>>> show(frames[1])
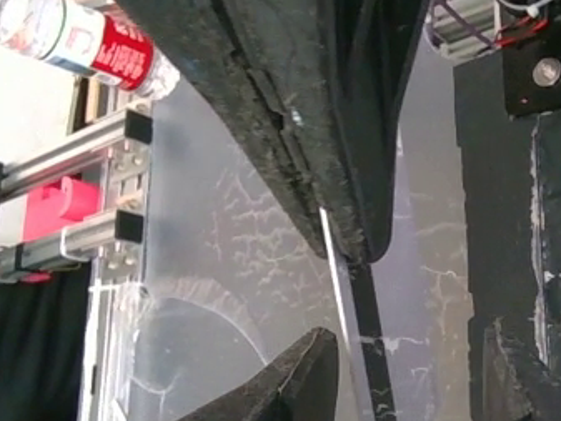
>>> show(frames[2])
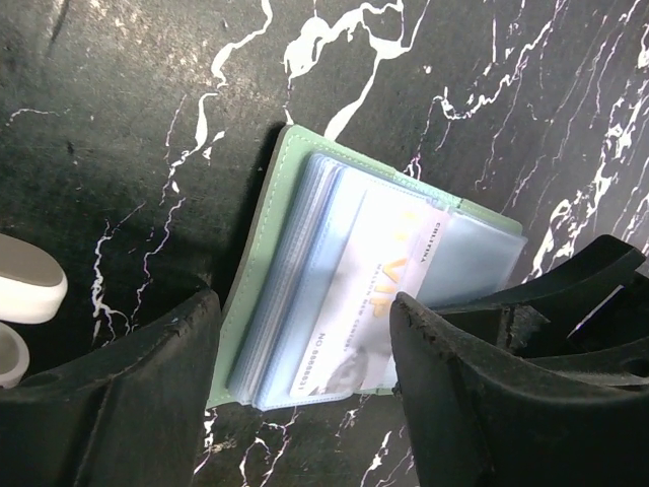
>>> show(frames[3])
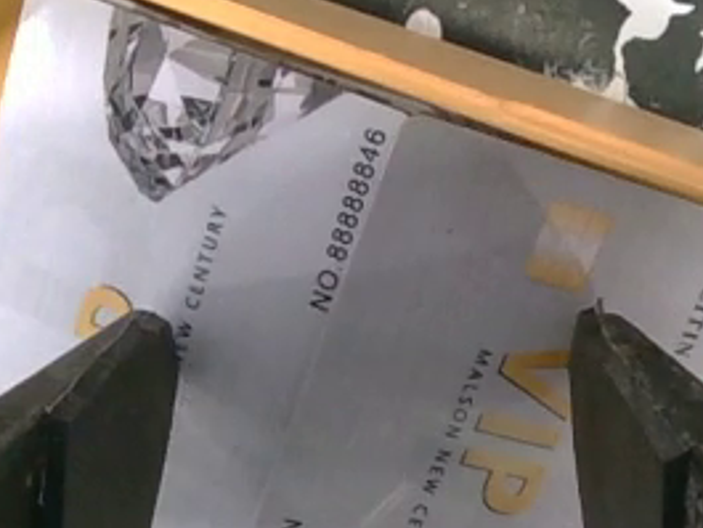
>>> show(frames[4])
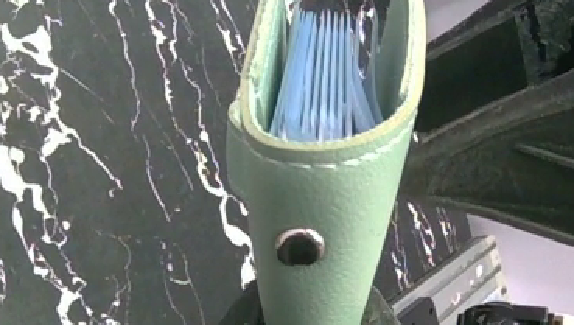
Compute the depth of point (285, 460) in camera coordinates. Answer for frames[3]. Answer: 16 centimetres
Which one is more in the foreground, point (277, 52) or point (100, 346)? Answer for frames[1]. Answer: Point (277, 52)
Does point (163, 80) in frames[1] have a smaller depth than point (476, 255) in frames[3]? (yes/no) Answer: No
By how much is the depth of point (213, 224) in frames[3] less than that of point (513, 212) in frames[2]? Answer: 10 centimetres
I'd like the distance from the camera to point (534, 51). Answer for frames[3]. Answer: 16 centimetres
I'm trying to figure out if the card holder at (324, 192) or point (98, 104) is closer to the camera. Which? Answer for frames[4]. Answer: The card holder at (324, 192)
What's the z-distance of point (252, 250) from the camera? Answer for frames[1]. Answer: 65 centimetres
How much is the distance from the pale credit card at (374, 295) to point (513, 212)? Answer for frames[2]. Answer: 12 centimetres
